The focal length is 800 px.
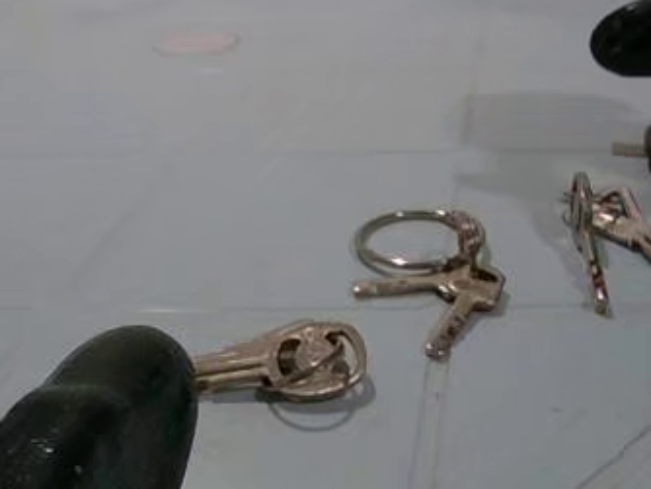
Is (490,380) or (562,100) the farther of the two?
(562,100)

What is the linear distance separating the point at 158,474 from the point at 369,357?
125mm

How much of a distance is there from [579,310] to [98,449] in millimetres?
181

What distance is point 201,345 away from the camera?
0.714ft

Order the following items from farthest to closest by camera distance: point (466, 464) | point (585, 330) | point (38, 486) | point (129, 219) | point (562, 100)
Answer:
1. point (562, 100)
2. point (129, 219)
3. point (585, 330)
4. point (466, 464)
5. point (38, 486)

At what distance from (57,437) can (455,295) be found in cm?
17.2

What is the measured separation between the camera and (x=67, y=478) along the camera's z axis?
66 millimetres

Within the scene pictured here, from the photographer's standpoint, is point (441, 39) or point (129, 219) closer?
point (129, 219)

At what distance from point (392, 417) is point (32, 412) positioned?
12.8 centimetres

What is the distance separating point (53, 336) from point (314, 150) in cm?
14.1

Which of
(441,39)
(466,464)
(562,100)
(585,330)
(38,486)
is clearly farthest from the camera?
(441,39)

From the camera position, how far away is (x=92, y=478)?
2.72 inches

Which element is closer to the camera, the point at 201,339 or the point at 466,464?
the point at 466,464

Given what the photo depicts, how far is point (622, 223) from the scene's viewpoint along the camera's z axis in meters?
0.261

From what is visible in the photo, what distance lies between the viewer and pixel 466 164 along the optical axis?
31.2cm

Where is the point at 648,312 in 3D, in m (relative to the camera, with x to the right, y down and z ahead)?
(0.093, 0.020, 0.224)

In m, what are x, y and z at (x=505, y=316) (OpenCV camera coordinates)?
(0.052, 0.021, 0.224)

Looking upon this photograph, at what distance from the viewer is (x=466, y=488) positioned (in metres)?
0.170

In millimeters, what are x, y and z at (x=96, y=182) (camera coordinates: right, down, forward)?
(-87, -23, 311)

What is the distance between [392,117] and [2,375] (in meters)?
0.205

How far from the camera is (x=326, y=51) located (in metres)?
0.448

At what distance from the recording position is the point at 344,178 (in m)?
0.304

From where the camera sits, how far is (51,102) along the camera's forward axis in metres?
0.394
